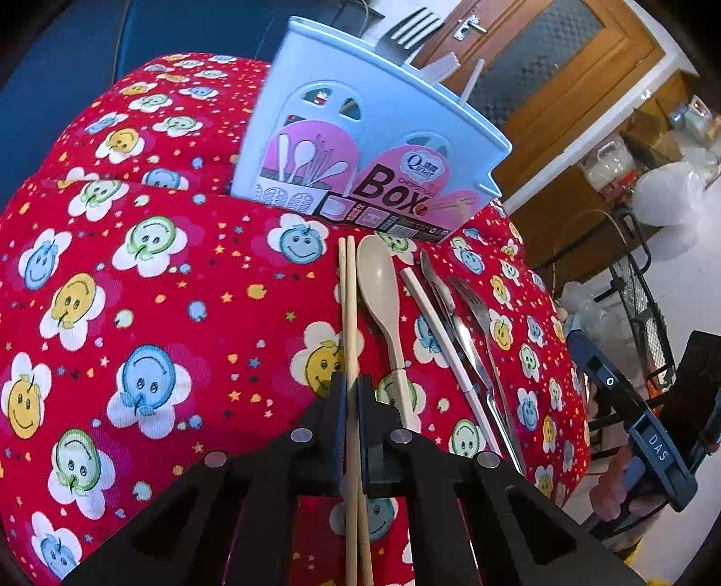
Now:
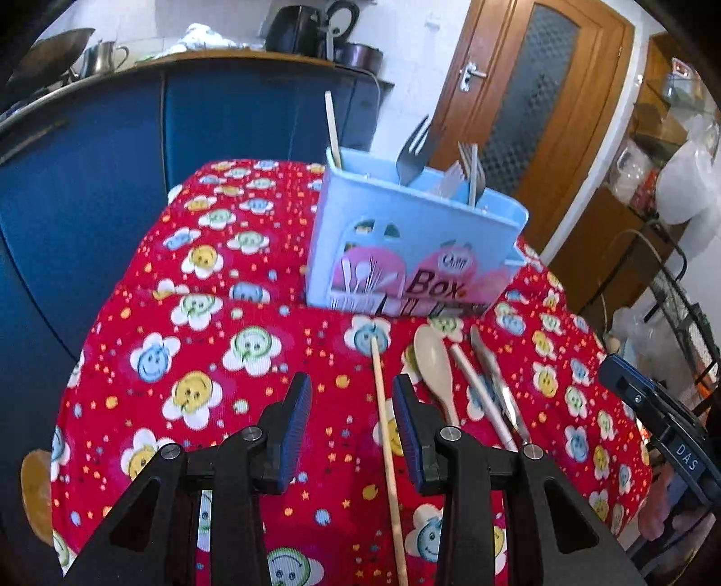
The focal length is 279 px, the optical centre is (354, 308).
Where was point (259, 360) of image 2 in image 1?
[155, 257]
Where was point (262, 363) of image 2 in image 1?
[158, 262]
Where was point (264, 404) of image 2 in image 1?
[151, 316]
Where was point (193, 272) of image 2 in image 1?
[107, 156]
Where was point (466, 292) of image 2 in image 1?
[426, 209]
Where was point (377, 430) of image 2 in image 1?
[297, 364]
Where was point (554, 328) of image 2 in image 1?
[513, 278]
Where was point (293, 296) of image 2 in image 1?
[216, 186]
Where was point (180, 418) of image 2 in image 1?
[57, 336]
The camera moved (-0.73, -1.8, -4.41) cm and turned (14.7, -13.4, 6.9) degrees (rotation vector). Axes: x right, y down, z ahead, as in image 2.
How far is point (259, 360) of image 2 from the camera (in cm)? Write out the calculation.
In image 1: (155, 257)
Lens distortion: too large to triangulate
Depth ≈ 17.7 cm
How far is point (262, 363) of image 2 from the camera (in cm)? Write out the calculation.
In image 1: (158, 262)
Lens distortion: too large to triangulate
Depth ≈ 17.6 cm
